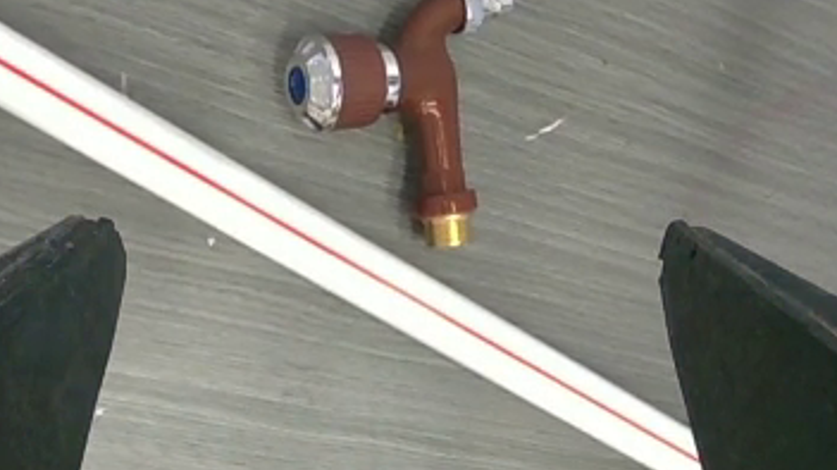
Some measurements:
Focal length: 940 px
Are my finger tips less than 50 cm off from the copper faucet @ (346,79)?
yes

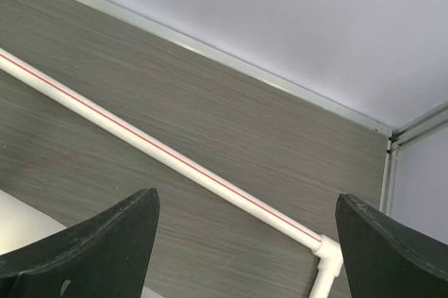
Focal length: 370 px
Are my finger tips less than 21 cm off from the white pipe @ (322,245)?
no

